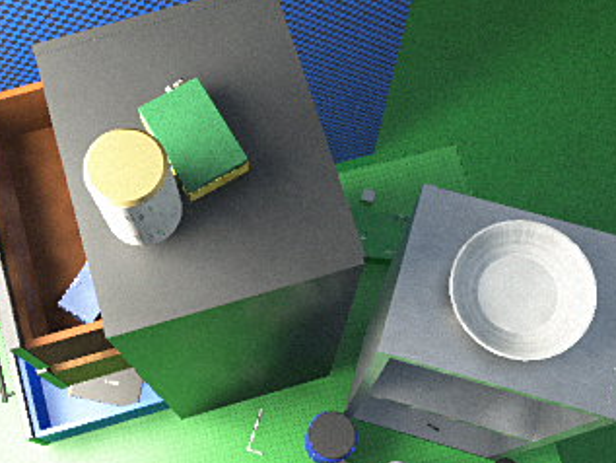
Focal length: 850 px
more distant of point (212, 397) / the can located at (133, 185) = Point (212, 397)
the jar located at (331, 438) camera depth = 4.1 feet
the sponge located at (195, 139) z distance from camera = 2.7 feet
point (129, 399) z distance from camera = 4.5 feet
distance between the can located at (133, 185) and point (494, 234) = 1.3 feet
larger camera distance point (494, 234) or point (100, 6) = Point (100, 6)
